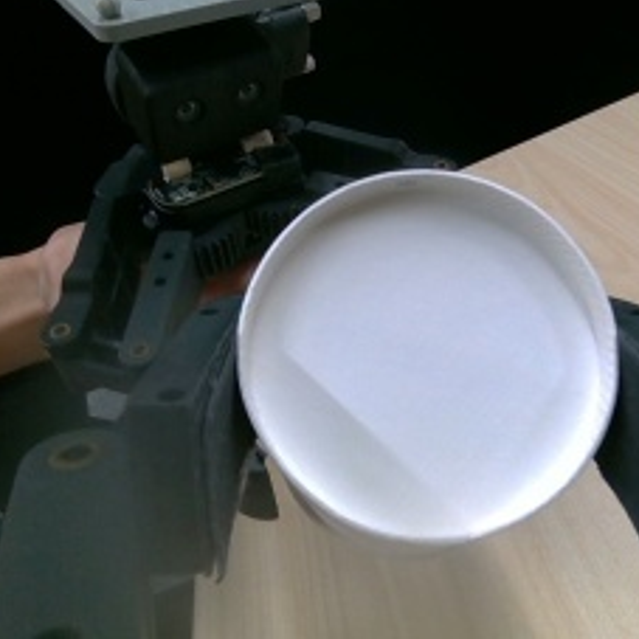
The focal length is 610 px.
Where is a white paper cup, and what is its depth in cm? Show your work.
Location: (426, 325)
Opposite edges: (325, 201), (531, 511)
Size in pixels = √((531 − 325)² + (511 − 201)²) = 372 px
Physical size ≈ 4.9 cm
Depth = focal length × physical size / size in pixels = 610 × 4.9 / 372 = 8.0 cm
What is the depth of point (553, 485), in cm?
7.8
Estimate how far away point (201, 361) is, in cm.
7.9
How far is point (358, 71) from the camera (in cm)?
84.9
